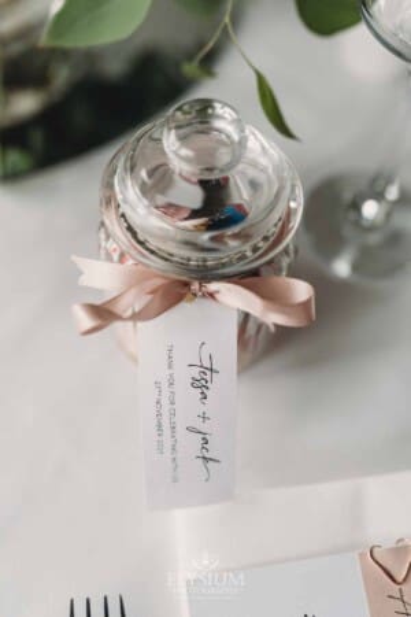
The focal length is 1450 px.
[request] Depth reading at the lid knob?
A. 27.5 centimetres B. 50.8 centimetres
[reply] B
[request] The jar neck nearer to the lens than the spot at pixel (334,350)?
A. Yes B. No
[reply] A
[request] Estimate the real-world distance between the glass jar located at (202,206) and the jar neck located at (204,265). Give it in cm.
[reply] 2.1 centimetres
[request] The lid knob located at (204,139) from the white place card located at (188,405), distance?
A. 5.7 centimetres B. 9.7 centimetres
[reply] B
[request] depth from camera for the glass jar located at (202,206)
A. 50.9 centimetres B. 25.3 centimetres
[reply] A
